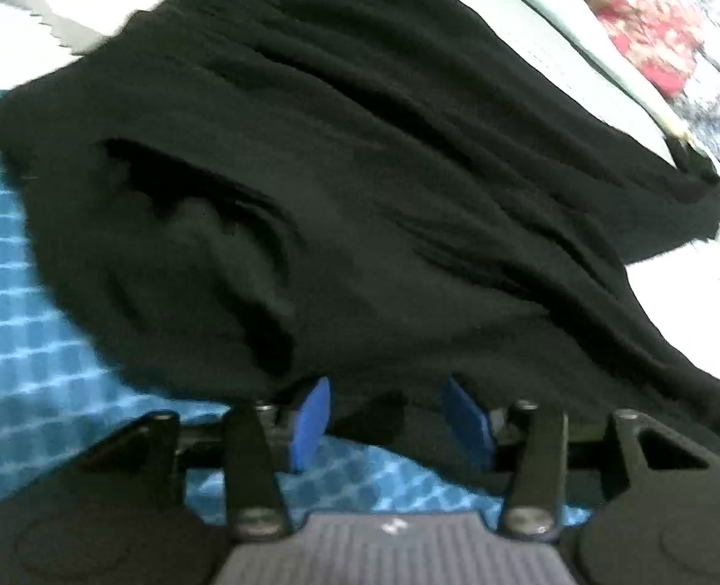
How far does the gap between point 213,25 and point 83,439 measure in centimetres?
20.0

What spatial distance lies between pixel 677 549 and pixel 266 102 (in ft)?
0.716

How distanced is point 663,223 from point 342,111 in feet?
1.089

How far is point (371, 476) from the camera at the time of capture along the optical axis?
15.6 centimetres

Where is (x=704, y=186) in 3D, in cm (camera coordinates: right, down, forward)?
(46.4, -14.2, 47.8)

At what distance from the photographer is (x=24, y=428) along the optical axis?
0.109 metres

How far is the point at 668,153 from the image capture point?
524 millimetres

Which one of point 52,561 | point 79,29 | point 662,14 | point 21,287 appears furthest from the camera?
point 662,14

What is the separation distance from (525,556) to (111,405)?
0.414 ft

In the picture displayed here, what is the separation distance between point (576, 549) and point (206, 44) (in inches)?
9.18

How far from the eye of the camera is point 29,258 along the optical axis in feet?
0.417

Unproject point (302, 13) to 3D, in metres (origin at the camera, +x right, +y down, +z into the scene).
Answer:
(-0.037, -0.163, 0.233)

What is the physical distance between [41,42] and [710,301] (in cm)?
63.0

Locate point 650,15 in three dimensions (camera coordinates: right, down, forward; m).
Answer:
(0.423, -0.411, 0.482)

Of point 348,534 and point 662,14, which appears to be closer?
point 348,534

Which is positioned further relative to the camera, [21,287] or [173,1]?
[173,1]

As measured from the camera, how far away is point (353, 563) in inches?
2.07

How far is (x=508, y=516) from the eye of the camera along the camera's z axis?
6.0 cm

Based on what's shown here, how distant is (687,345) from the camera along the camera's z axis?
0.335 meters

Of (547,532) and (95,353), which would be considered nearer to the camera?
(547,532)

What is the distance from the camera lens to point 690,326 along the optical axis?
0.353 m

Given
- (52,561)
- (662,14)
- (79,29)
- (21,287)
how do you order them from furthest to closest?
1. (662,14)
2. (79,29)
3. (21,287)
4. (52,561)

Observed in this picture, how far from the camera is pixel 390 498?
15.6 centimetres
